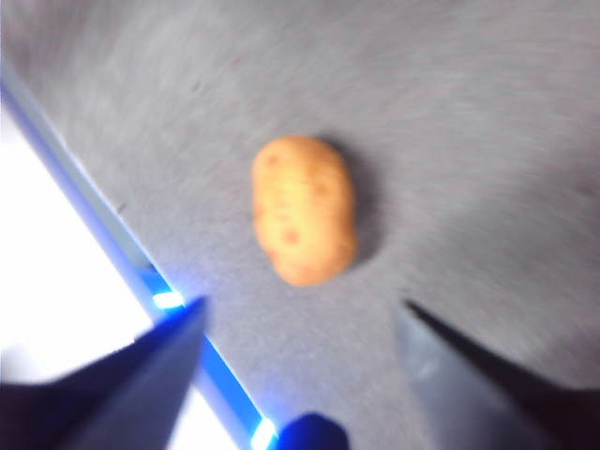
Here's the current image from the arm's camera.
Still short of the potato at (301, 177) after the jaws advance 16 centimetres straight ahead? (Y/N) N.
